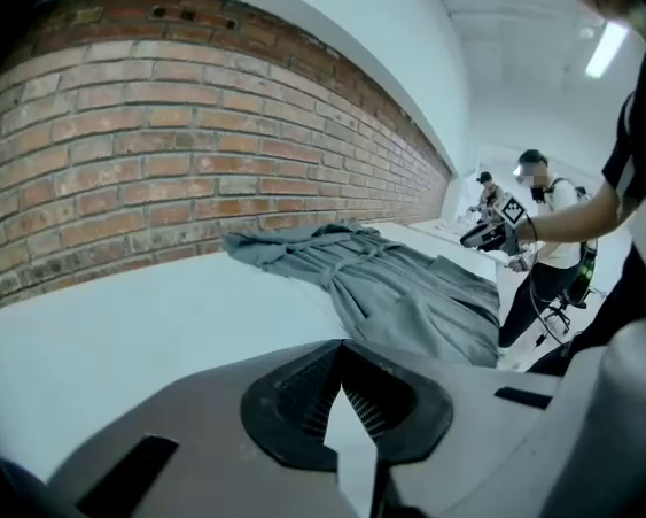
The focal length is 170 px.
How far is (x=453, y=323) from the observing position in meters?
0.234

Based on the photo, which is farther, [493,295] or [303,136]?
[303,136]

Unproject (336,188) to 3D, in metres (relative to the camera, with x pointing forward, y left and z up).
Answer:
(0.706, -0.056, 0.300)

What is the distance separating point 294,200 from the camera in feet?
1.943

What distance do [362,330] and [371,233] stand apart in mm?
462

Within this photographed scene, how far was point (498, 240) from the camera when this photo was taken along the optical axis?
334 millimetres

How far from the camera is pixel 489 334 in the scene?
20.1 centimetres

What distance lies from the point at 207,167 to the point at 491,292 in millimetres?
787

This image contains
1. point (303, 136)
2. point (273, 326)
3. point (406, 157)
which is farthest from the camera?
point (406, 157)

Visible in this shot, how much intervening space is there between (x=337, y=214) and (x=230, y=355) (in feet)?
2.291

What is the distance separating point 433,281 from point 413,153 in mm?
1166

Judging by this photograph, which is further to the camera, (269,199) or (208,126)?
(269,199)

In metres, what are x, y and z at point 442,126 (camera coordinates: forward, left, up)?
(0.941, -0.888, 1.014)

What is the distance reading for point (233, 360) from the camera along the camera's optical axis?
17.5 centimetres

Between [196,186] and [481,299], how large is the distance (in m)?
0.735

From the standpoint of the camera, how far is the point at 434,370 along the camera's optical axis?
2.34 inches

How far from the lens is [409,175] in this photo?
3.670ft

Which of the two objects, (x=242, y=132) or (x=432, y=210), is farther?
(x=432, y=210)

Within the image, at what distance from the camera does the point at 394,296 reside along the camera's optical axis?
0.260 m

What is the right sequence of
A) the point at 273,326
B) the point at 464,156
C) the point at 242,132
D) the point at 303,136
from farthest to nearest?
1. the point at 464,156
2. the point at 303,136
3. the point at 242,132
4. the point at 273,326

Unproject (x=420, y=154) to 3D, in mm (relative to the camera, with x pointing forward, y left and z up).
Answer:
(1139, -773, 849)

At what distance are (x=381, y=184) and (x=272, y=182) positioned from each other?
2.213 feet

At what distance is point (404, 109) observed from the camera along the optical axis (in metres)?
0.712
